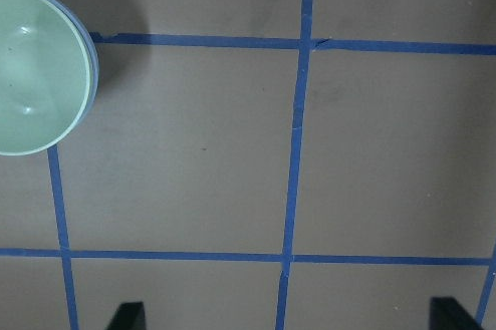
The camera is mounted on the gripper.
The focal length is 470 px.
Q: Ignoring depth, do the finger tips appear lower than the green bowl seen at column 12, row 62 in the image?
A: yes
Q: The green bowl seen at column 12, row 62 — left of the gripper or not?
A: yes
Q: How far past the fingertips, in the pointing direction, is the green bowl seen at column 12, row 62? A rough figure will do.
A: 28cm
